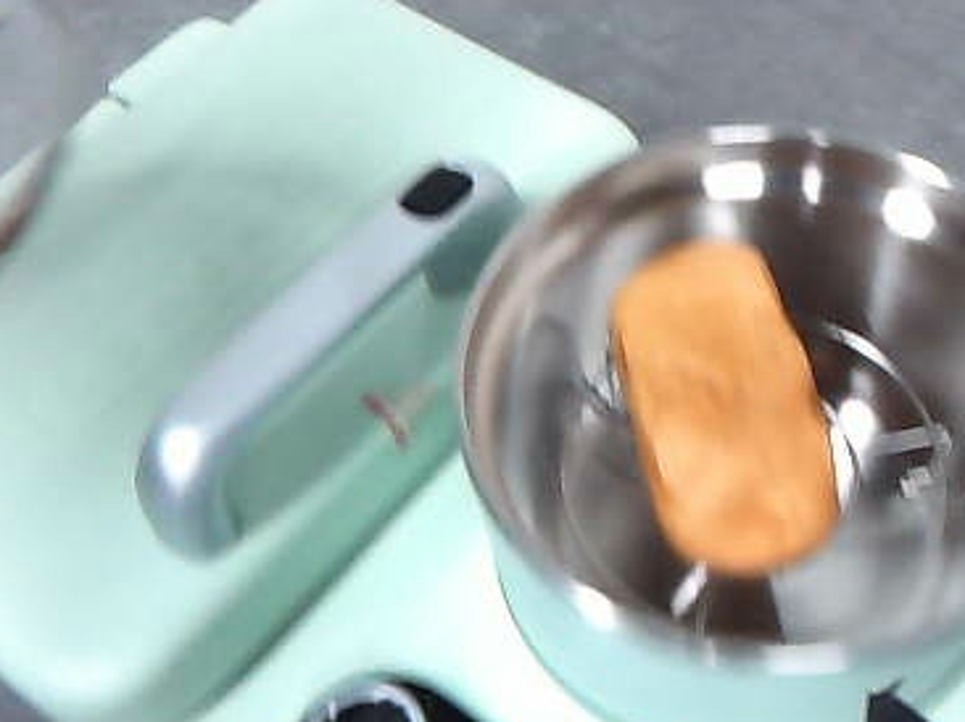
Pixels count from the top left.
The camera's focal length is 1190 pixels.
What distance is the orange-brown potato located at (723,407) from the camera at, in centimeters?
approx. 28.8 centimeters

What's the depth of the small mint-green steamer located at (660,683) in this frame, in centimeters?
approx. 27.9 centimeters

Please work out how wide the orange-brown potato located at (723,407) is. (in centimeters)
approx. 4.6 centimeters

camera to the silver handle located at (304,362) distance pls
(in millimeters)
approx. 312 millimeters

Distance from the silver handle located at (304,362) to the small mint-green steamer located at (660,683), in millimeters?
approx. 125 millimeters

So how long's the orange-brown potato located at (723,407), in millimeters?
approx. 89 millimeters

